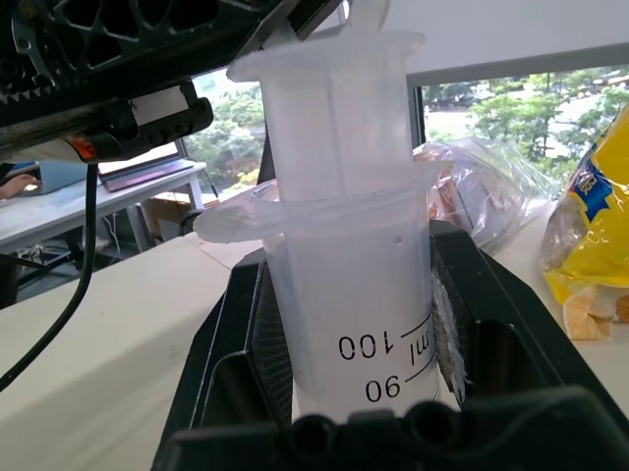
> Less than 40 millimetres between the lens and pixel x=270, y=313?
No.
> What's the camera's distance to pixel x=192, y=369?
63 millimetres.
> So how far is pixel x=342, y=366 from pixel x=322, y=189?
36 millimetres.
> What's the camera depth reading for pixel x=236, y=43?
70 millimetres.
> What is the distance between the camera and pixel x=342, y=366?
79 millimetres.
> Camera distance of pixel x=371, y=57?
66 millimetres.
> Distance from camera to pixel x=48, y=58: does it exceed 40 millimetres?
Yes.
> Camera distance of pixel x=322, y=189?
72 millimetres.
